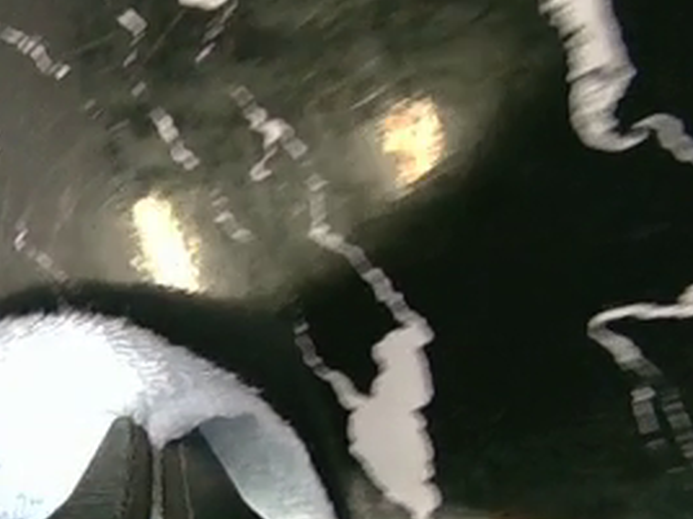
Query: What distance separates pixel (479, 14) from the camera? (Unit: cm)
Result: 11.3
Query: What distance separates pixel (16, 460) from the camera? (Unit: cm)
Result: 15.9
Query: What distance separates pixel (513, 478) from the camera? (Unit: cm)
Result: 13.2
Query: What distance separates pixel (182, 455) from the camera? (Unit: cm)
Result: 13.2
Query: What distance separates pixel (363, 94) from the camera? (Unit: cm)
Result: 12.1
Query: What distance separates pixel (438, 512) from the camera? (Unit: cm)
Result: 13.8
Query: Checking: how far is pixel (309, 360) from my camera right now? (Unit: cm)
Result: 13.7
